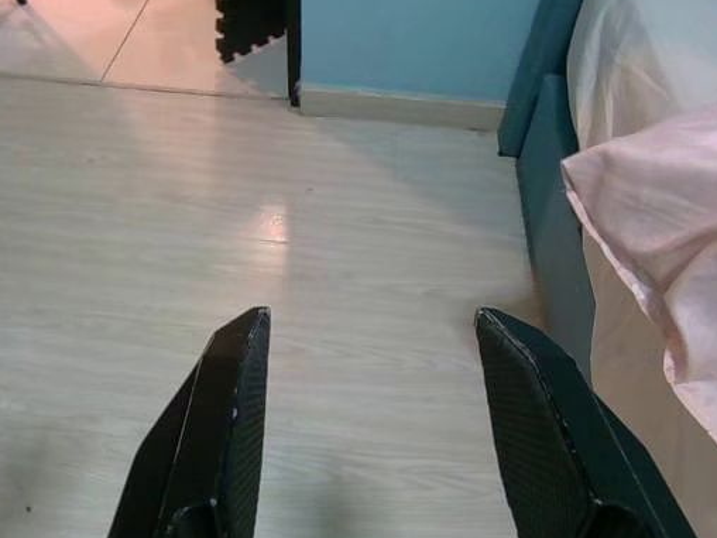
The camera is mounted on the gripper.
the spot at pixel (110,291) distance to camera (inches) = 36
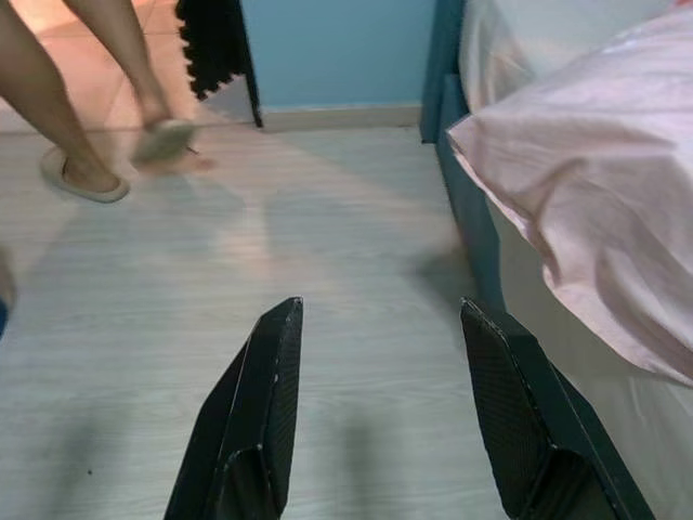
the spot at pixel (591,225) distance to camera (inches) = 14
